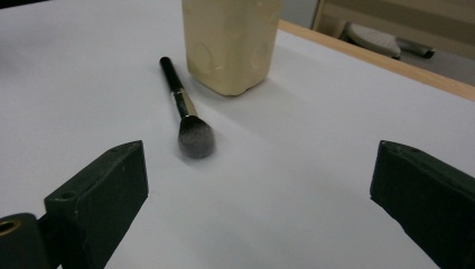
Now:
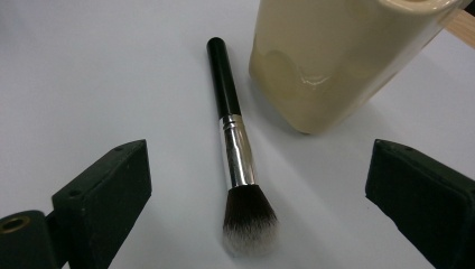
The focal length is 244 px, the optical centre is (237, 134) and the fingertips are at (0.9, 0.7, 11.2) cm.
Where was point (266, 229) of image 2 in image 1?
[202, 128]
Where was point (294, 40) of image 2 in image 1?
[202, 31]
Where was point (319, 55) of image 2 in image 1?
[215, 33]
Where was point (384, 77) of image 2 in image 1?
[257, 43]
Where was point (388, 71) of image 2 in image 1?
[253, 34]
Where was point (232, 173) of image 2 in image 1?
[181, 112]
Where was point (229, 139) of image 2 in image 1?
[177, 98]
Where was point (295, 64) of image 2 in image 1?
[207, 46]
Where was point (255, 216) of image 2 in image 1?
[195, 123]
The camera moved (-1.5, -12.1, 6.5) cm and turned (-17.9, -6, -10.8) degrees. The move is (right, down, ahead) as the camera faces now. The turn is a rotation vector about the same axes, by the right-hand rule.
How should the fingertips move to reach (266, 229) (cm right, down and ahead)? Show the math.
Match in image 1: (202, 128)
Lens distortion: small
With the camera's turn undone = (202, 128) rotated by (17.9, 6, 10.8) degrees = (236, 45)
Disparity in y = 45 - 229 = -184 px
Pixels from centre = 45 - 134 = -89 px
Depth = (focal length * move down - pixels from centre * move ahead) / disparity = (244 * (-12.1) - (-89) * 6.5) / (-184) = (-2952.4 - (-578.5)) / (-184) = -2373.9 / (-184) = 12.9 cm
Right of the camera = (x - centre x) * depth / focal length = (266 - 237) * 12.9 / 244 = 1.5 cm
Down from the camera = (y - centre y) * depth / focal length = (229 - 134) * 12.9 / 244 = 5.0 cm
From the fingertips = (right, down, depth) - fingertips = (1.5, 5.0, 12.9) - (0.9, 0.7, 11.2) = (0.6, 4.3, 1.7) cm
Between the fingers? no
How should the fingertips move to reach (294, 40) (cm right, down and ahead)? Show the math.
Match in image 1: (202, 31)
Lens distortion: small
With the camera's turn undone = (202, 31) rotated by (17.9, 6, 10.8) degrees = (255, -79)
Disparity in y = -79 - 40 = -119 px
Pixels from centre = -79 - 134 = -213 px
Depth = (focal length * move down - pixels from centre * move ahead) / disparity = (244 * (-12.1) - (-213) * 6.5) / (-119) = (-2952.4 - (-1384.5)) / (-119) = -1567.9 / (-119) = 13.2 cm
Right of the camera = (x - centre x) * depth / focal length = (294 - 237) * 13.2 / 244 = 3.1 cm
Down from the camera = (y - centre y) * depth / focal length = (40 - 134) * 13.2 / 244 = -5.1 cm
From the fingertips = (right, down, depth) - fingertips = (3.1, -5.1, 13.2) - (0.9, 0.7, 11.2) = (2.2, -5.8, 2.0) cm
Between the fingers? no
